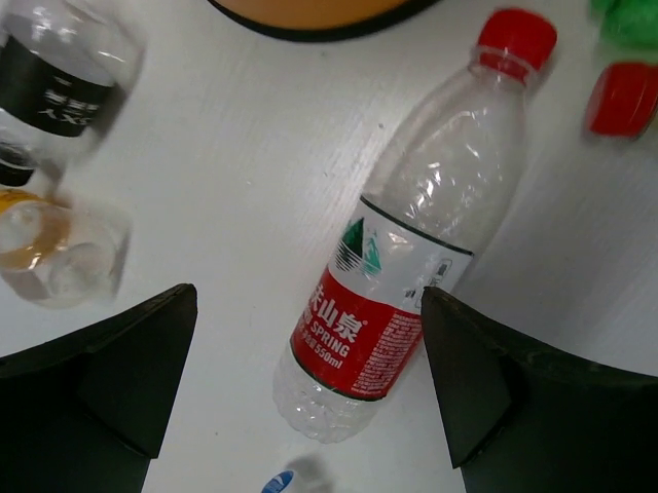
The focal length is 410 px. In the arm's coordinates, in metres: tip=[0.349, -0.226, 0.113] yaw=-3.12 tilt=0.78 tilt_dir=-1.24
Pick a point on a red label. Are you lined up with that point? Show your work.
Red label: at (355, 343)
Where the gripper would land, going straight down: (338, 271)
Error right in the image: about 0.009 m
Error up in the image: about -0.033 m
Image right, in the arm's axes = (cos(yaw), sin(yaw)) = (cos(-3.12), sin(-3.12)) = (-1.000, -0.022)
Image up, in the arm's axes = (-sin(yaw), cos(yaw)) = (0.022, -1.000)
Move = error right * image right + error up * image up = 0.009 * (-1.000, -0.022) + (-0.033) * (0.022, -1.000) = (-0.010, 0.033) m
New position = tip + move = (0.349, -0.226) + (-0.010, 0.033) = (0.339, -0.193) m
Length of the move = sqrt((-0.010)^2 + 0.033^2) = 0.034 m
Lined up (within 0.02 m)? 0.034 >= 0.02, so no
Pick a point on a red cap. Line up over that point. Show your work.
Red cap: at (519, 33)
Where the gripper would land, going straight down: (338, 271)
Error right in the image: about 0.074 m
Error up in the image: about 0.102 m
Image right, in the arm's axes = (cos(yaw), sin(yaw)) = (cos(-3.12), sin(-3.12)) = (-1.000, -0.022)
Image up, in the arm's axes = (-sin(yaw), cos(yaw)) = (0.022, -1.000)
Move = error right * image right + error up * image up = 0.074 * (-1.000, -0.022) + 0.102 * (0.022, -1.000) = (-0.072, -0.104) m
New position = tip + move = (0.349, -0.226) + (-0.072, -0.104) = (0.277, -0.330) m
Length of the move = sqrt((-0.072)^2 + (-0.104)^2) = 0.126 m
Lined up already (within 0.02 m)? 0.126 >= 0.02, so no
